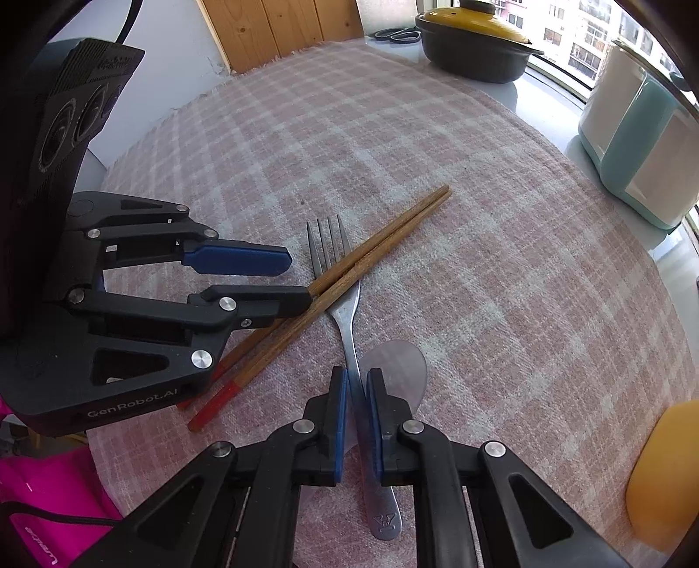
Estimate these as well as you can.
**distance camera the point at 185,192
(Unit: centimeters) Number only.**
21

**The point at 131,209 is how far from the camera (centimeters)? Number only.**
10

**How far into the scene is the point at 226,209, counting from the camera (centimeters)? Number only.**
19

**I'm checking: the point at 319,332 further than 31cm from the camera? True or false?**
False.

